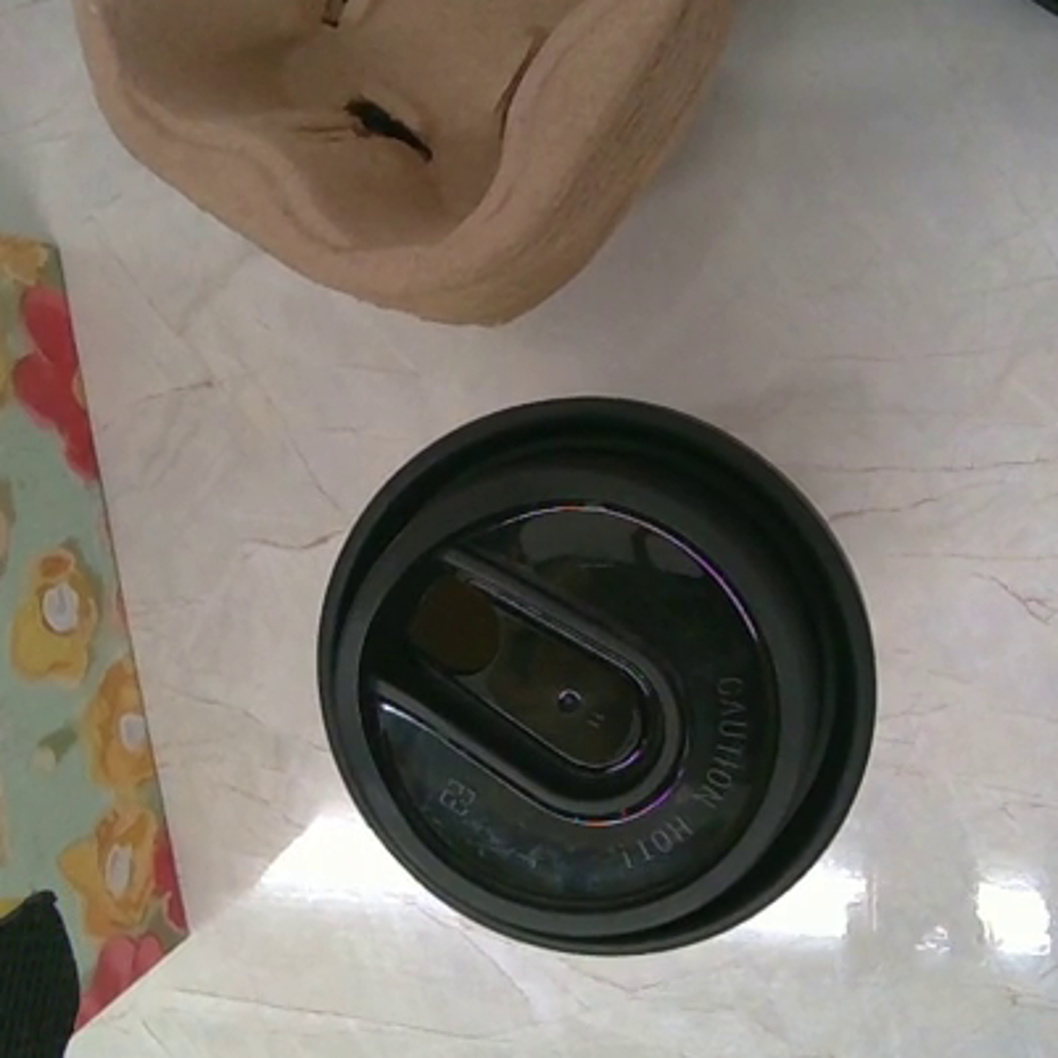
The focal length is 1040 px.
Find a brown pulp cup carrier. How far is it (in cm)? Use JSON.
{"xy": [426, 106], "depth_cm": 21.8}
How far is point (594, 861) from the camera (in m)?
0.155
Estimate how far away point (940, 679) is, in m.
0.257
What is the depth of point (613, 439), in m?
0.154
